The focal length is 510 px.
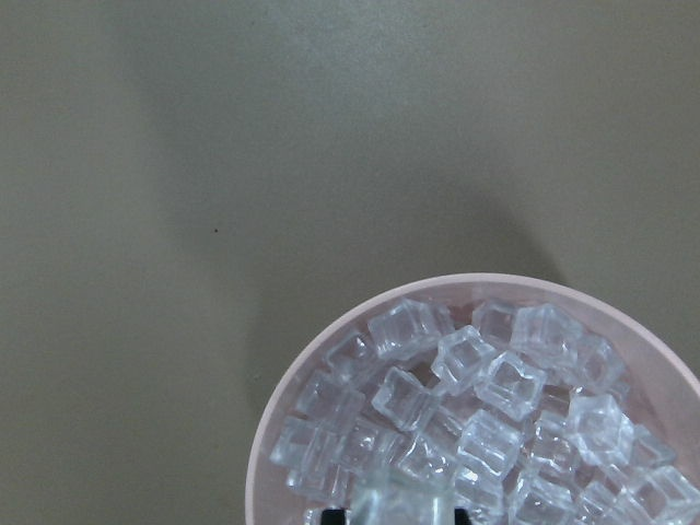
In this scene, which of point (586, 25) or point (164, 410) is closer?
point (586, 25)

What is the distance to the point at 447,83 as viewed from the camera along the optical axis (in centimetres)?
29.6

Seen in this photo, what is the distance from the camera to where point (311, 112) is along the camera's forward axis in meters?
0.307

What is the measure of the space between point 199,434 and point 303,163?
183mm

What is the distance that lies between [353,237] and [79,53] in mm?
216

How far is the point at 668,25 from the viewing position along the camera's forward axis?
280 mm

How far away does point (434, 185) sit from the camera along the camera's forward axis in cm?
29.8

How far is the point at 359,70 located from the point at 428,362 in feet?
0.579

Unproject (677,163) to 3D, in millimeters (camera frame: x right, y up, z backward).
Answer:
(181, 54, -280)

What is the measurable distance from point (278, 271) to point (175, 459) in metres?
0.139

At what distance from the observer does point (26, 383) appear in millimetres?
337

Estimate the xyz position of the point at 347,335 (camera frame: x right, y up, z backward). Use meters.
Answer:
(-0.002, -0.033, -0.222)

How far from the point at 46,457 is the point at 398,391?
9.94 inches

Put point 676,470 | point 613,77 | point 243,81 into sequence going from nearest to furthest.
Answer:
point 676,470 < point 613,77 < point 243,81

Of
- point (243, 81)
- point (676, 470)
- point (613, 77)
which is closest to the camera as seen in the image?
point (676, 470)

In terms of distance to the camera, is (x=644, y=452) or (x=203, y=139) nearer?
(x=644, y=452)

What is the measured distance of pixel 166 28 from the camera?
0.319 m

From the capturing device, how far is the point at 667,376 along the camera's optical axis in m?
0.202

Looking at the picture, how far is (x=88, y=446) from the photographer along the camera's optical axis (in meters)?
0.332

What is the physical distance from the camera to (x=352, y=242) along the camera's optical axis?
12.03 inches

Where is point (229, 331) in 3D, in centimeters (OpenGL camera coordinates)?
(-7.7, -4.5, -31.7)

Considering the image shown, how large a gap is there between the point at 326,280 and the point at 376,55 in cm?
13.8

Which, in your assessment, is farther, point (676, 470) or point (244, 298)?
point (244, 298)
